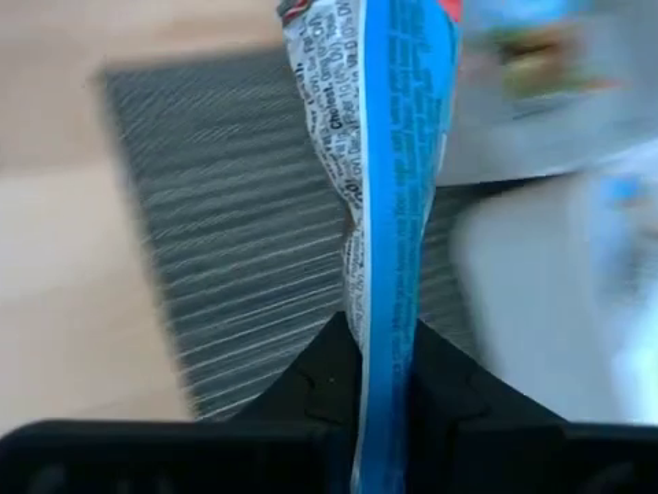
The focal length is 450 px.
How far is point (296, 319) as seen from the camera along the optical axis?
0.187 metres

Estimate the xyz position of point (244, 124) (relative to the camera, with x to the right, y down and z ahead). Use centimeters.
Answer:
(-3.5, -5.0, 18.0)

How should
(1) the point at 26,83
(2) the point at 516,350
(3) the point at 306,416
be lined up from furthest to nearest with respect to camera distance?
(2) the point at 516,350 → (1) the point at 26,83 → (3) the point at 306,416

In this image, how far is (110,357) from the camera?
16.2 cm

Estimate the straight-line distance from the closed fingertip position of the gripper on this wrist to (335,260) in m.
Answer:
0.085

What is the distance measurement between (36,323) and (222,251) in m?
0.072

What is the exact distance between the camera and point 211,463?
34 millimetres

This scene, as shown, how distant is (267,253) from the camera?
0.599 ft

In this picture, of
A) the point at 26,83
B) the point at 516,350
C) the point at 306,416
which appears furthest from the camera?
the point at 516,350

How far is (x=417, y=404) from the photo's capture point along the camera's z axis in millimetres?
65

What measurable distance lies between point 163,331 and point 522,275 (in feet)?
0.536

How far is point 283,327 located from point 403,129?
13.1 cm

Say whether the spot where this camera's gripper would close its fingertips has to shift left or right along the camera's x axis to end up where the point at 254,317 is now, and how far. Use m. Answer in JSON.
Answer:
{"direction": "left", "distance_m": 0.036}

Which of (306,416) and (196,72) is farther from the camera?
(196,72)

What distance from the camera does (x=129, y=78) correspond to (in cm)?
16.5

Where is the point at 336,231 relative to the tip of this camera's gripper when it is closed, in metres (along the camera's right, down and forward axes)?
(-0.002, -0.027, 0.084)

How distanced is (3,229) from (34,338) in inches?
1.58

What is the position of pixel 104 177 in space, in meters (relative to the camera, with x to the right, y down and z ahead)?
(-0.084, -0.026, 0.162)

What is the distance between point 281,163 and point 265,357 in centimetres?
8.1

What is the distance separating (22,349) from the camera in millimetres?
152

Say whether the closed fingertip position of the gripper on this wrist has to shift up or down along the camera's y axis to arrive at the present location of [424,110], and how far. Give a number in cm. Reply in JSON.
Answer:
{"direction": "up", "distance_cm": 4.2}

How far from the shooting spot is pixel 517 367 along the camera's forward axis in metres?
0.219

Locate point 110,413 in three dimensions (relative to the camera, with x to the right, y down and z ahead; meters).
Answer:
(-0.083, 0.063, 0.162)

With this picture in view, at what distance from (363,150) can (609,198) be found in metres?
0.217

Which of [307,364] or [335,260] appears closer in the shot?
[307,364]

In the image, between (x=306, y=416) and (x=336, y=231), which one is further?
(x=336, y=231)

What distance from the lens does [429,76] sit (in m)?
0.070
